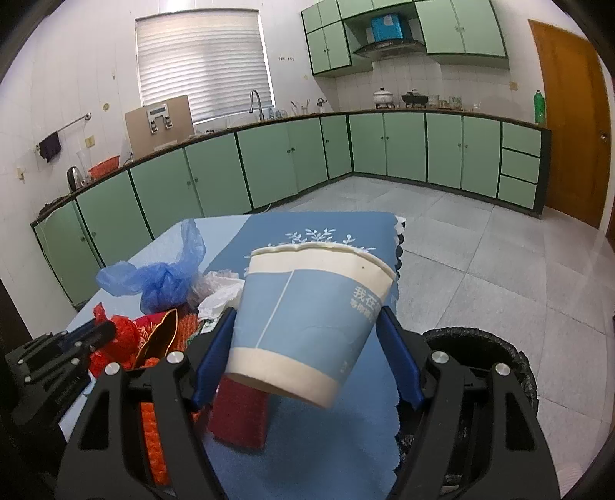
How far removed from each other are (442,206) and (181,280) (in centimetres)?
186.2

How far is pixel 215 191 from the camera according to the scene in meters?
1.665

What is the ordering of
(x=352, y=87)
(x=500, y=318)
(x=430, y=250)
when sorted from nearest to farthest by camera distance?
(x=500, y=318), (x=430, y=250), (x=352, y=87)

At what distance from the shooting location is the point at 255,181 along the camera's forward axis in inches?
73.22

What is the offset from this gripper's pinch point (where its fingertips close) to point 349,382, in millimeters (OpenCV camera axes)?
(35, 80, 57)

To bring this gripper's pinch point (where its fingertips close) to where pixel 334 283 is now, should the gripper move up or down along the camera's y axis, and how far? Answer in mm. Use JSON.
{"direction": "up", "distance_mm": 23}

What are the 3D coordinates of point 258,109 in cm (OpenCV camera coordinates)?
(-51.4, -143.4, 203.8)

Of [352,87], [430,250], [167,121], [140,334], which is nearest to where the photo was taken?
[140,334]

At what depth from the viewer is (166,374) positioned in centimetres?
6.0

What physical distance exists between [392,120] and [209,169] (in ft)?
5.648

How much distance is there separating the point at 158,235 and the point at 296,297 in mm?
1740

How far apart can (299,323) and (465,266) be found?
1.218 metres

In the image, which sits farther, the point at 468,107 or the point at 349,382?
the point at 468,107

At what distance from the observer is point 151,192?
1.325 m

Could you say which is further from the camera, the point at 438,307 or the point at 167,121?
the point at 167,121

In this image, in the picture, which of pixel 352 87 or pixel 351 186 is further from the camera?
pixel 352 87

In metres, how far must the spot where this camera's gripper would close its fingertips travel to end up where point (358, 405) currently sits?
0.107

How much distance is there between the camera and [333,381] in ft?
0.280

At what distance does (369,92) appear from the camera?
7.815 feet

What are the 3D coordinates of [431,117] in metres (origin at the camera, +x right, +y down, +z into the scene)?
(1.078, -1.176, 1.624)

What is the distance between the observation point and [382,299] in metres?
0.111

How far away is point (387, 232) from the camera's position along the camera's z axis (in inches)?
15.96

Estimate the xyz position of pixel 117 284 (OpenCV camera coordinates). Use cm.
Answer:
(-22.8, 3.9, 21.0)

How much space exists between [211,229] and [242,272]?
23.0cm

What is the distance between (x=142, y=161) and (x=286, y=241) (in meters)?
1.470

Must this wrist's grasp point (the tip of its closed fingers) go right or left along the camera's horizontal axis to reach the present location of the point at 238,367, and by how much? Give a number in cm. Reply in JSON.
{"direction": "left", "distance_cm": 3.0}

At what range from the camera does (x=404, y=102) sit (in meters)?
1.932
